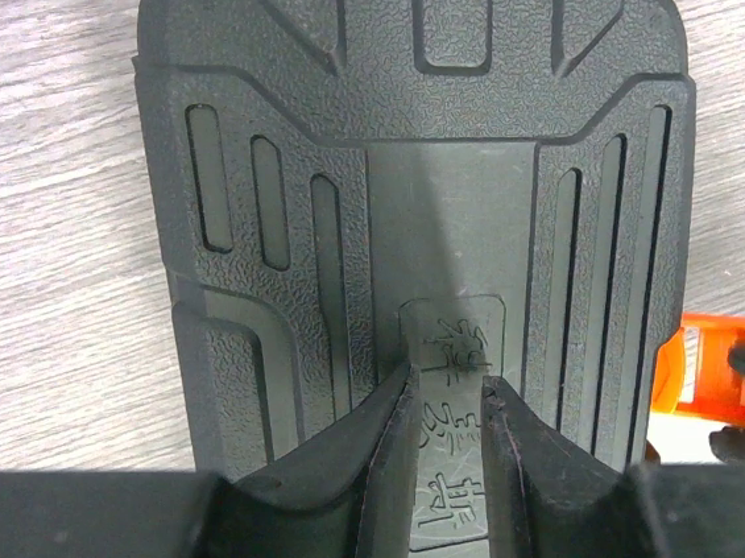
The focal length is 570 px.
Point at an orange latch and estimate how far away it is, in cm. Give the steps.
Pixel: (700, 389)
Edge pixels: (707, 418), (722, 317)
Size in the image = √((722 - 707)² + (418 - 317)²) = 102 px
True size ≈ 3.5 cm
Depth = focal length · true size / size in the image = 570 · 3.5 / 102 = 19.6 cm
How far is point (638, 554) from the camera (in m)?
0.033
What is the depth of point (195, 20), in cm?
11.5
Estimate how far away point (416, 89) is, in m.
0.126
